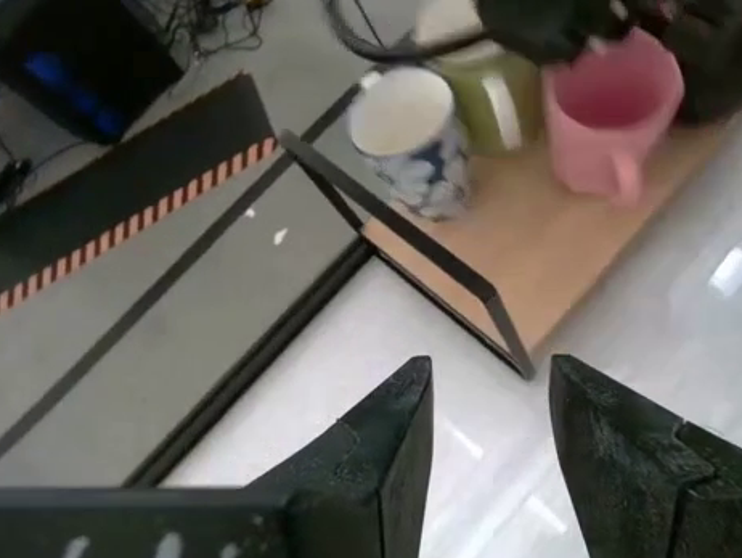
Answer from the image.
If x-coordinates increased from the right edge toward the left edge, would the pink mug at (614, 94) have a higher x-coordinate than the blue-flowered mug at (403, 126)?

no

Going sideways from the left border of the picture to the blue-flowered mug at (403, 126), would the path cross the pink mug at (614, 94)'s horizontal position?

no

